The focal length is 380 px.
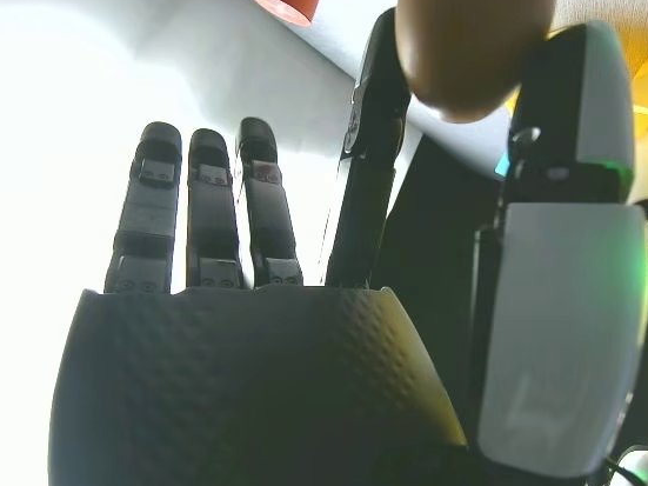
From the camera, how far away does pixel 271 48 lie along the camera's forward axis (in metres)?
0.35

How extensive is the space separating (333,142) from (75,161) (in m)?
0.24

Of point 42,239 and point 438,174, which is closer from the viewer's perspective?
point 42,239

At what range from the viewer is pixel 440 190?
685mm

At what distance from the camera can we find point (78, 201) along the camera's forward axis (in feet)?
0.97

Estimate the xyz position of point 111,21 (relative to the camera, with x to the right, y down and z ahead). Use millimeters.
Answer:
(-155, -161, 278)

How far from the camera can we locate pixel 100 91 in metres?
0.29

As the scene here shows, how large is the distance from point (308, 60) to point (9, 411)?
40.7cm

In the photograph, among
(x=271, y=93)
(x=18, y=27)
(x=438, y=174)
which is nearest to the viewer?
(x=18, y=27)

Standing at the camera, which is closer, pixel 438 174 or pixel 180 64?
pixel 180 64

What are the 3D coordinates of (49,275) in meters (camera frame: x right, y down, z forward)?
(-0.216, 0.026, 0.298)

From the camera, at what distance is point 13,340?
0.29 m

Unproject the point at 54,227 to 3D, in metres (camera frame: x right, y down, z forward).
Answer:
(-0.207, -0.012, 0.293)

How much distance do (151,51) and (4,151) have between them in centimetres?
12.6

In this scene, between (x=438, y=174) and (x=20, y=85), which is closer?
(x=20, y=85)

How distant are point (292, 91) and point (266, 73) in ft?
0.11

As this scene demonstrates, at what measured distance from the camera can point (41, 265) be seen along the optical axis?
293 mm

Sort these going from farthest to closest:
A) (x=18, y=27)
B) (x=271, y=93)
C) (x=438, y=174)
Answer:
(x=438, y=174), (x=271, y=93), (x=18, y=27)

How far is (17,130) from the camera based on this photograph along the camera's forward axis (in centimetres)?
26.5

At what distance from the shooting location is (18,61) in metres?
0.26

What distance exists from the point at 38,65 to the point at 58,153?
60mm

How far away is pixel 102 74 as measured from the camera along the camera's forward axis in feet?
0.93

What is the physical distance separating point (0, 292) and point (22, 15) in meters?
0.20
